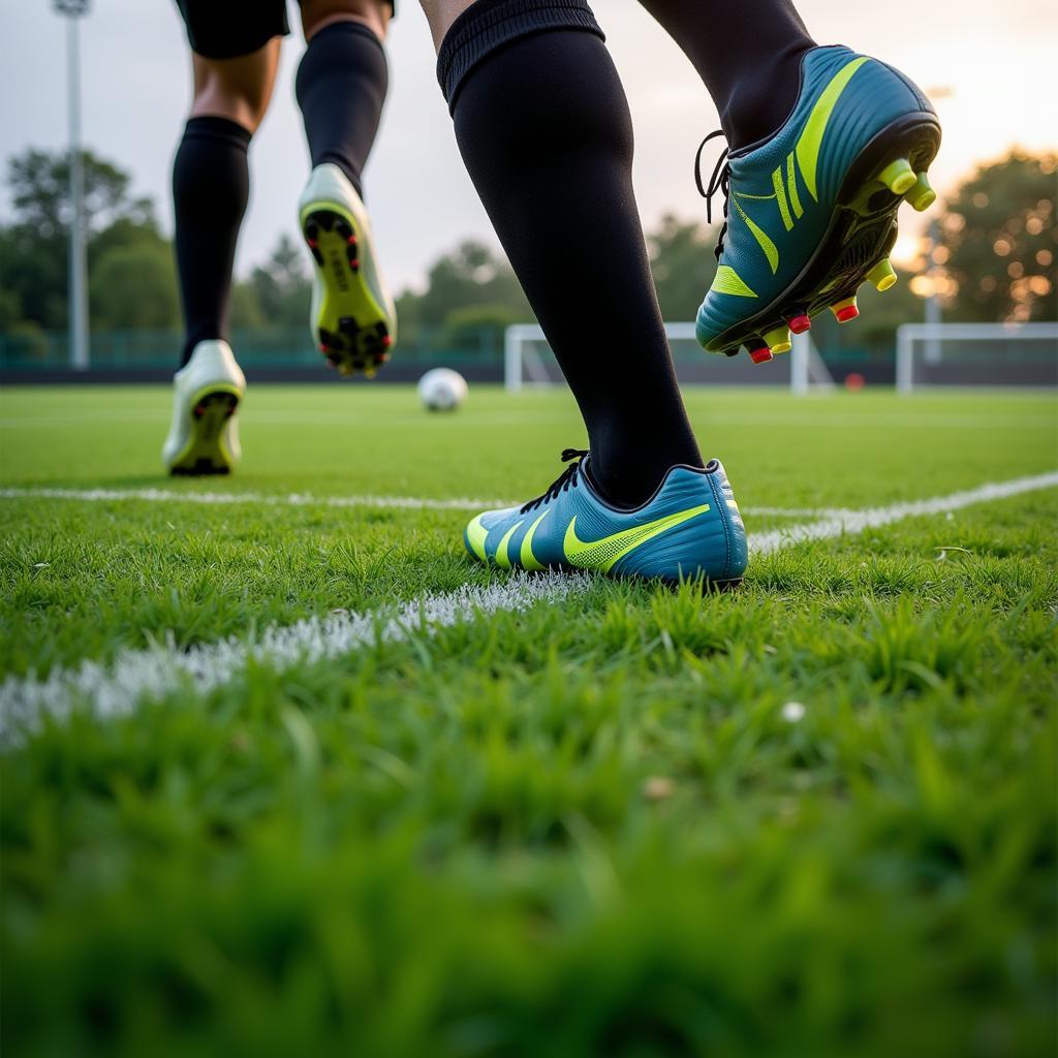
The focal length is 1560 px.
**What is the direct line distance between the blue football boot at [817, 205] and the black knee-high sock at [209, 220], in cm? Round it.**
About 107 cm

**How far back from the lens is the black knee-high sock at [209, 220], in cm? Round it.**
About 214 cm

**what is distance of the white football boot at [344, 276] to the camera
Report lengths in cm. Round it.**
About 182 cm

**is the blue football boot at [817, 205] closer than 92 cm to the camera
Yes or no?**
No

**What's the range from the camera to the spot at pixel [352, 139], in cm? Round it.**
About 191 cm

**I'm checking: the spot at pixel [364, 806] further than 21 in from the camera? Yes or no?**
Yes

